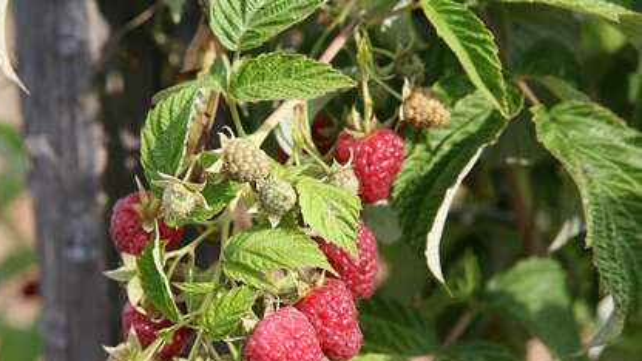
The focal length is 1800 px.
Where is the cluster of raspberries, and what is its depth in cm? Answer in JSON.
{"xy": [280, 330], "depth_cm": 42.7}
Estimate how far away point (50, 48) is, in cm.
58.4
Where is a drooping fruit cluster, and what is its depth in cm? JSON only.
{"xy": [241, 293], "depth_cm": 42.7}
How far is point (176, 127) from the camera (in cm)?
43.8
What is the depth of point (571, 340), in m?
0.582
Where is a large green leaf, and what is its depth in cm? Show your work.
Location: (442, 173)
Endpoints: (409, 242), (479, 93)
Apparent size = sqrt((479 - 409)^2 + (242 - 93)^2) = 165 px
True size: about 4.5 cm
Depth = focal length * true size / apparent size = 1800 * 4.5 / 165 = 49.1 cm
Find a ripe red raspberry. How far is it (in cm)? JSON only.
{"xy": [287, 354], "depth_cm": 42.1}
